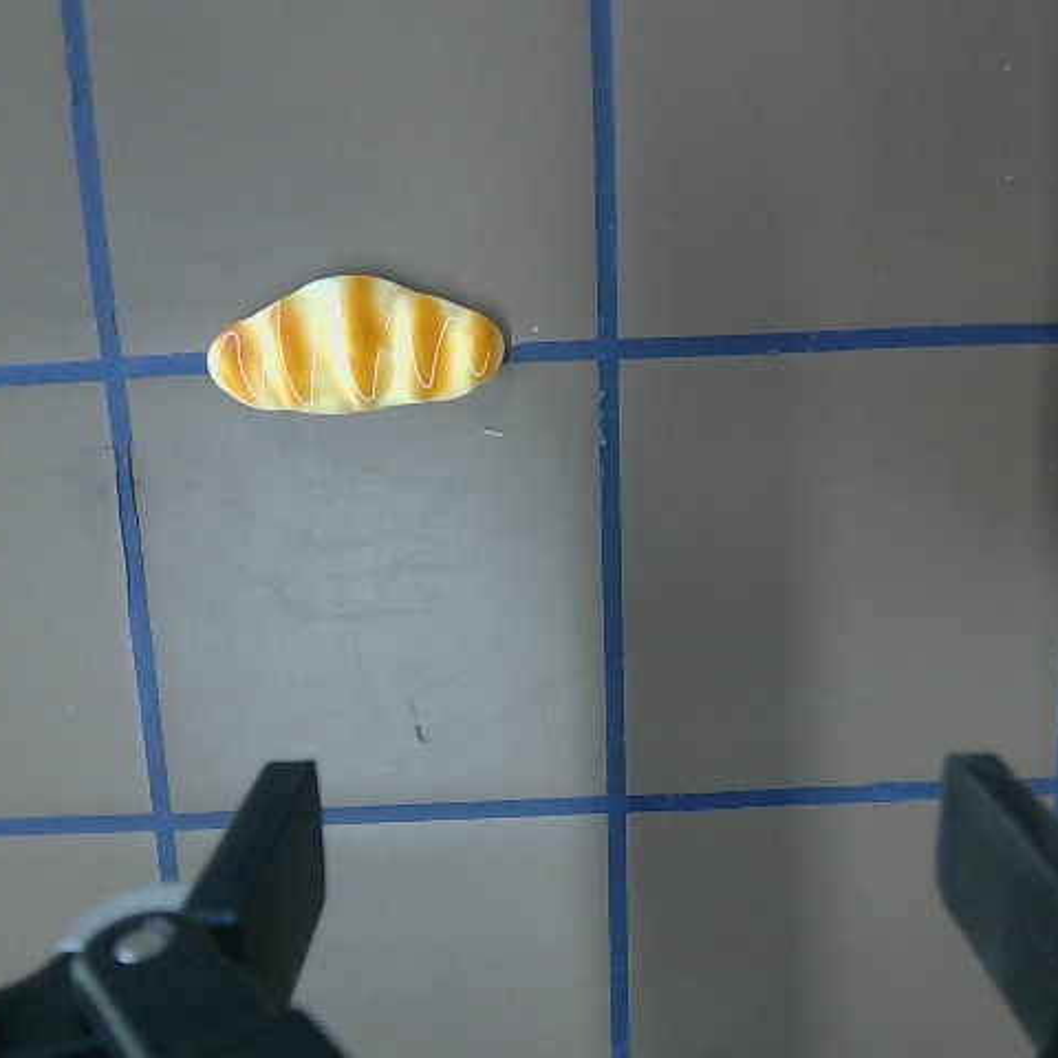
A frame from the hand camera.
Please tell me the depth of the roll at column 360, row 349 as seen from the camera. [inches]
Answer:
The depth is 18.4 in.
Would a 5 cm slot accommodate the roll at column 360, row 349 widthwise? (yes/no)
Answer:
No
